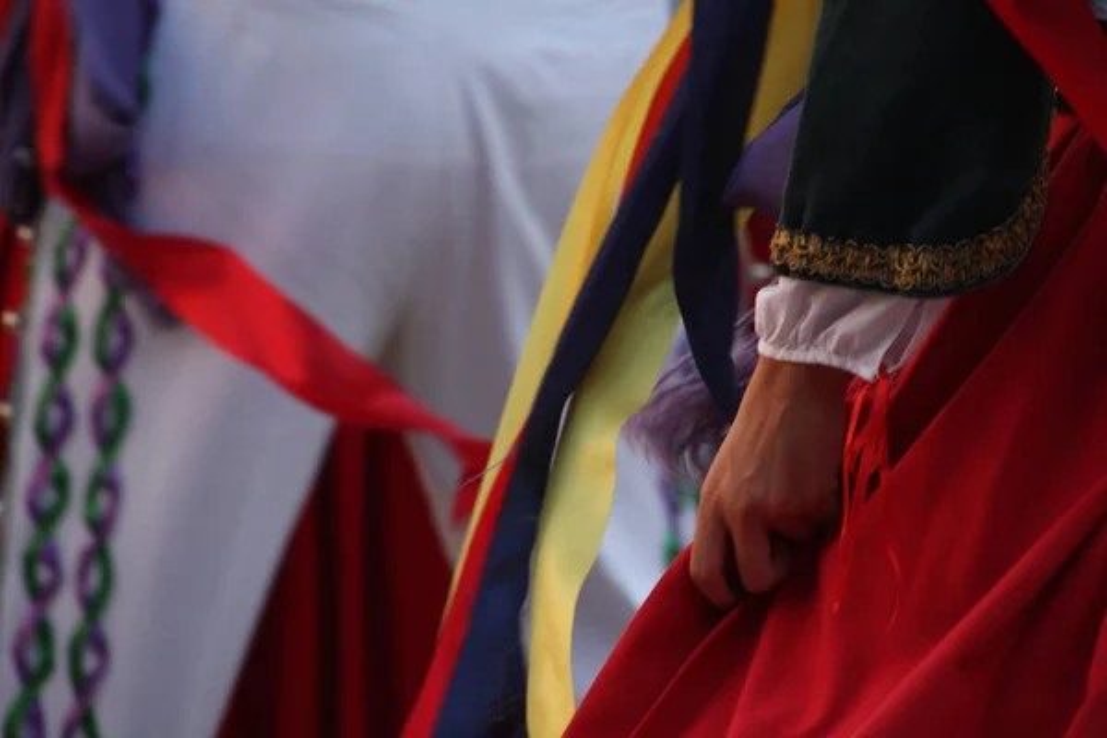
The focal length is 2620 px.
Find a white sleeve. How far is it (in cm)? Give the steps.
Pixel: (842, 325)
Edge pixels: (755, 320), (928, 331)
Apparent size = √((928 − 755)² + (331 − 320)²) = 173 px
Actual size ≈ 8.6 cm
Depth = focal length × actual size ÷ apparent size = 2620 × 8.6 ÷ 173 = 130.2 cm
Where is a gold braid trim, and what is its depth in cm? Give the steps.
Pixel: (916, 255)
Edge pixels: (779, 270), (1030, 240)
Apparent size = √((1030 − 779)² + (270 − 240)²) = 253 px
Actual size ≈ 12.3 cm
Depth = focal length × actual size ÷ apparent size = 2620 × 12.3 ÷ 253 = 127.4 cm
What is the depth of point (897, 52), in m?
1.26
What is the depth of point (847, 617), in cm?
129.1
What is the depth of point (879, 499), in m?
1.31
